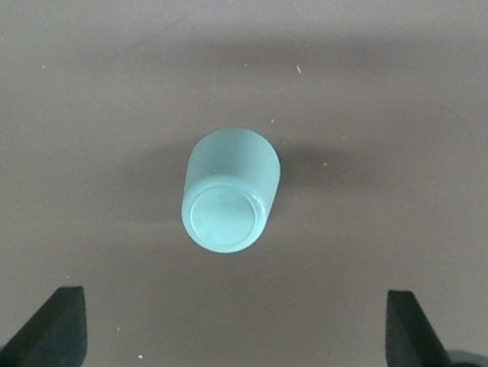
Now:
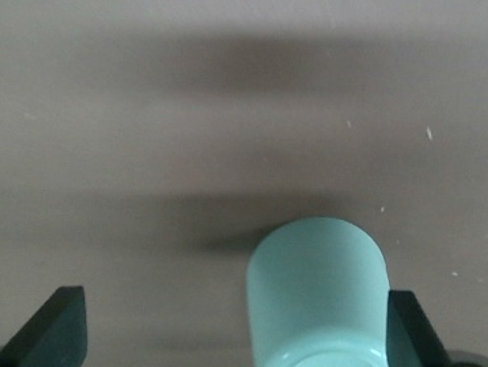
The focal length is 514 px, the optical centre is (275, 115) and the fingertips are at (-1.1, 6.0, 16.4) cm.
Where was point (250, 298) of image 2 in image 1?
[187, 175]
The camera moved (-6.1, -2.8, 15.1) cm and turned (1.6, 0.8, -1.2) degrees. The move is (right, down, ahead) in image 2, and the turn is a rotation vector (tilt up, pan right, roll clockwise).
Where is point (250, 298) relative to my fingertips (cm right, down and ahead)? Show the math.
In image 1: (187, 175)
Lens distortion: small
With the camera's turn undone = (187, 175) rotated by (-1.6, -0.8, 1.2) degrees = (178, 188)
Disparity in y = 188 - 298 = -110 px
Pixels from centre = 188 - 115 = 73 px
Depth = (focal length × move down - pixels from centre × move ahead) / disparity = (514 × (-2.8) - 73 × 15.1) / (-110) = (-1439.2 - 1102.3) / (-110) = -2541.5 / (-110) = 23.1 cm
Right of the camera = (x - centre x) × depth / focal length = (250 - 275) × 23.1 / 514 = -1.1 cm
Down from the camera = (y - centre y) × depth / focal length = (298 - 115) × 23.1 / 514 = 8.2 cm
From the fingertips = (right, down, depth) - fingertips = (-1.1, 8.2, 23.1) - (-1.1, 6.0, 16.4) = (0.0, 2.2, 6.7) cm
Is that point where the fingertips would close? no
